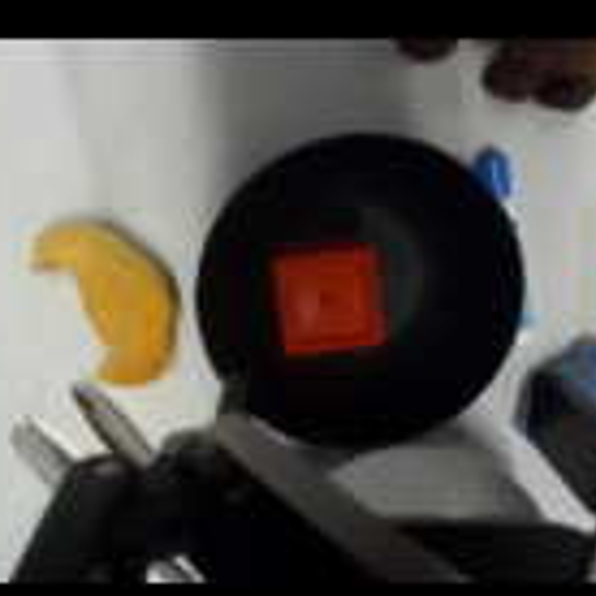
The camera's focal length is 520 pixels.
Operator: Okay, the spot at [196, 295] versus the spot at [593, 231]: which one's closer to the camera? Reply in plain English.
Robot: I'd say the spot at [196, 295].
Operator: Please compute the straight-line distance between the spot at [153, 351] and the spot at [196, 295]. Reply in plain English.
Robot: They're about 2.7 inches apart.
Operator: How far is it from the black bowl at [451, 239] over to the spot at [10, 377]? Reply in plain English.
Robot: I'd say 11.9 inches.
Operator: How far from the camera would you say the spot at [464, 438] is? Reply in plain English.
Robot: 14.4 inches or so.
